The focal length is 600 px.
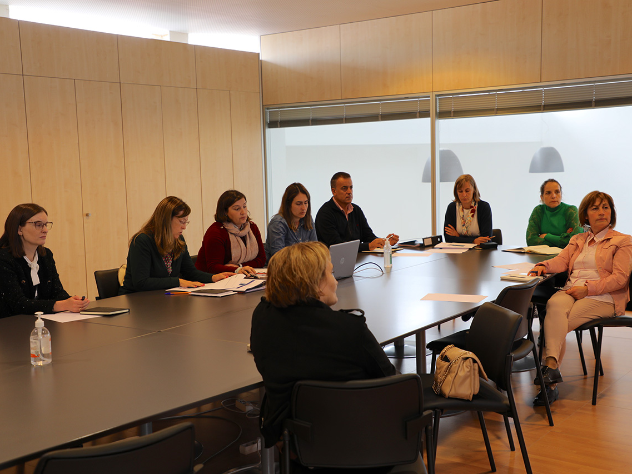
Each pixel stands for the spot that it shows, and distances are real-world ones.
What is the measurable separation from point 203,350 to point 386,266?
7.54 feet

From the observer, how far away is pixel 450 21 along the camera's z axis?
6.95 metres

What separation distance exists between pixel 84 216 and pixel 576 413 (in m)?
5.11

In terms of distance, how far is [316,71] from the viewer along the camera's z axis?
7940mm

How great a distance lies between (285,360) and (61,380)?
84cm

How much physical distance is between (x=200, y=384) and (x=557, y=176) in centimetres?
563

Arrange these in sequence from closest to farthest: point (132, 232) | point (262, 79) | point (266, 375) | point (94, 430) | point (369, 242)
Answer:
point (94, 430) < point (266, 375) < point (369, 242) < point (132, 232) < point (262, 79)

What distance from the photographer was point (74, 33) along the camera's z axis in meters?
6.29

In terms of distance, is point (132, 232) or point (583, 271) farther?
point (132, 232)

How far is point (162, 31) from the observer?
25.0 feet

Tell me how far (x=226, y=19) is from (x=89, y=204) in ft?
8.92

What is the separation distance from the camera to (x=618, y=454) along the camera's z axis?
3159 mm

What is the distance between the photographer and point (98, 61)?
6510 mm

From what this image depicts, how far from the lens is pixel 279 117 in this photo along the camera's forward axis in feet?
27.3

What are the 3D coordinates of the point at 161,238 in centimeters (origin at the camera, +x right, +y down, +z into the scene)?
(-103, 1, 400)

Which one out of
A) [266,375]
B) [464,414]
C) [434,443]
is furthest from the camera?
[464,414]

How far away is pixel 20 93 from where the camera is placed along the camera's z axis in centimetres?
593

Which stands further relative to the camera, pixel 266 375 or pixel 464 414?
pixel 464 414

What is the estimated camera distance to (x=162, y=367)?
2.29 m

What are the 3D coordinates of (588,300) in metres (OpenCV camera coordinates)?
(1.80, 0.42, 4.02)

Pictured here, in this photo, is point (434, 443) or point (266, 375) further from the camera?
point (434, 443)

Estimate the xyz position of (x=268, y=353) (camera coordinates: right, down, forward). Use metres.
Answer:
(-0.16, 0.39, 2.04)

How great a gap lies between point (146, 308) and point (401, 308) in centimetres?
142
